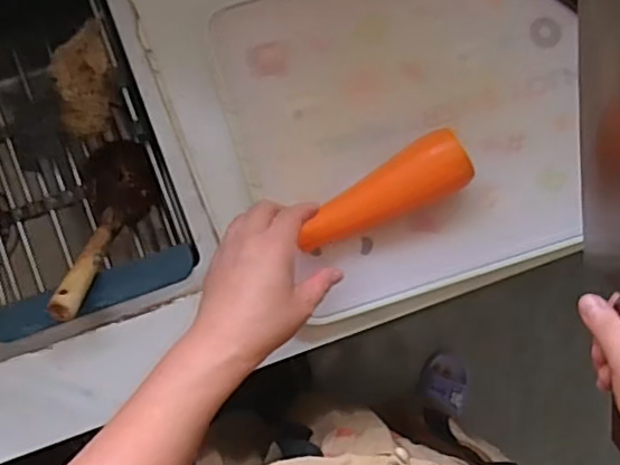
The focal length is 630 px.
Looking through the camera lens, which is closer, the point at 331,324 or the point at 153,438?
the point at 153,438

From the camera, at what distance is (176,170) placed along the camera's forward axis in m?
0.629

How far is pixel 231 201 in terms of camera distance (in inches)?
24.13

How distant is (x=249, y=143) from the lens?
24.26 inches

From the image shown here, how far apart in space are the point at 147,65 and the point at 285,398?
0.820 metres

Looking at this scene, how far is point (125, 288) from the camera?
1.988ft

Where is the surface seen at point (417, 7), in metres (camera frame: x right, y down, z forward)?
(0.107, -0.217, 0.633)

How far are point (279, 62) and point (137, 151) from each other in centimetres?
16.9

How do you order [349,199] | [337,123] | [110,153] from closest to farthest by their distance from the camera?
[349,199]
[337,123]
[110,153]

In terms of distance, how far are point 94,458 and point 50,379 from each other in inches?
9.71

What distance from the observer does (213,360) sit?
416mm

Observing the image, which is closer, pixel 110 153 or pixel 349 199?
pixel 349 199

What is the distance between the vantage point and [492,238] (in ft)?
1.904

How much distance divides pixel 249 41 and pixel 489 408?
3.606ft

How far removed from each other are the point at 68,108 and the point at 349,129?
0.940 feet

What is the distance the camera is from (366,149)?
604mm

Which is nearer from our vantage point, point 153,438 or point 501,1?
point 153,438

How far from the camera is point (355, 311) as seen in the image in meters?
0.588

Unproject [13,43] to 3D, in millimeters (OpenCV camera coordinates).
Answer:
(-310, -198, 744)

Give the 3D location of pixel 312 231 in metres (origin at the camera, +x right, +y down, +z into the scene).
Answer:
(0.004, 0.000, 0.552)

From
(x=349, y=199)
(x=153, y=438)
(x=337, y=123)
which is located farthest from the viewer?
(x=337, y=123)

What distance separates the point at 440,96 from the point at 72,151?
394mm

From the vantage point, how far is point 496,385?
1418 mm
